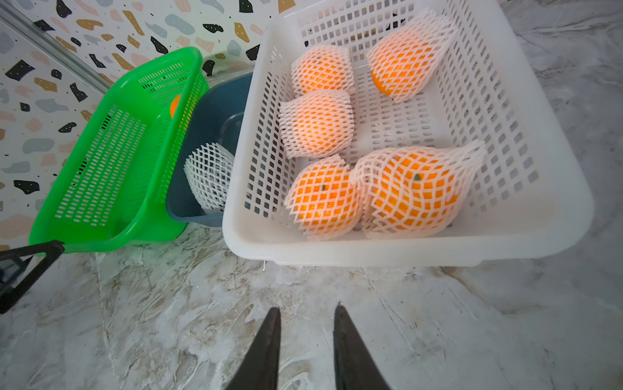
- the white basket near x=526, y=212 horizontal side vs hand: Right.
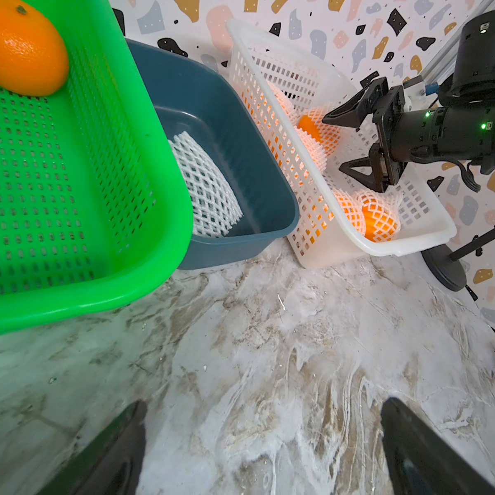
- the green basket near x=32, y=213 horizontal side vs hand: Left.
